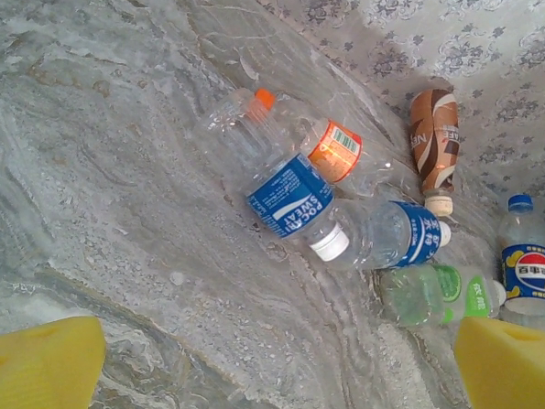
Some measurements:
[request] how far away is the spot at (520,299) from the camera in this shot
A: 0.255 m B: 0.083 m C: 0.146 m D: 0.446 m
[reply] D
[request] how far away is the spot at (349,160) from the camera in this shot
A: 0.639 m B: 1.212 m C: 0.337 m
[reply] C
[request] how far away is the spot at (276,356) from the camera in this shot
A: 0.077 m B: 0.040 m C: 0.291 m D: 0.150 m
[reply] C
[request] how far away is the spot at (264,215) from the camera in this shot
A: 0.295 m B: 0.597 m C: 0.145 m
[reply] A
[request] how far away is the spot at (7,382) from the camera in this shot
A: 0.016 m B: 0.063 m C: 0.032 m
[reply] B
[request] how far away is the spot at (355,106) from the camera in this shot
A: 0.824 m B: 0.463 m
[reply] B
